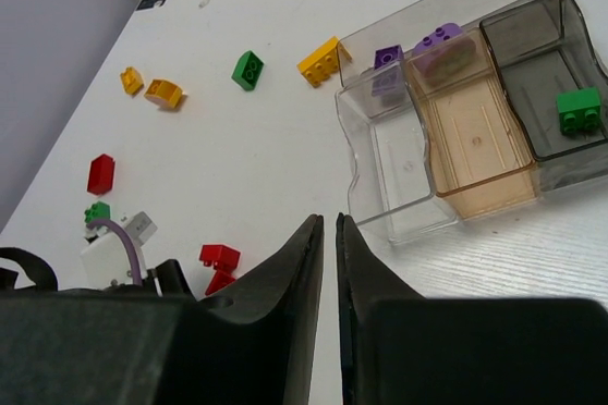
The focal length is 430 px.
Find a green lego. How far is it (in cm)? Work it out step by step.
Location: (578, 106)
Opposite edges: (576, 90), (583, 129)
Size in the image = sqrt((583 - 576)**2 + (129 - 90)**2) = 40 px
Real size ~ 3.5 cm
Distance from the camera = focal length * real size / size in the image = 430 * 3.5 / 40 = 37.6 cm
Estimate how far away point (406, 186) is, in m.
0.439
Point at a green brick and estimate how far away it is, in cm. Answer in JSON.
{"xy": [100, 209], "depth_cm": 66.6}
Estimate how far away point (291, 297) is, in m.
0.078
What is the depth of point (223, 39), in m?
0.736
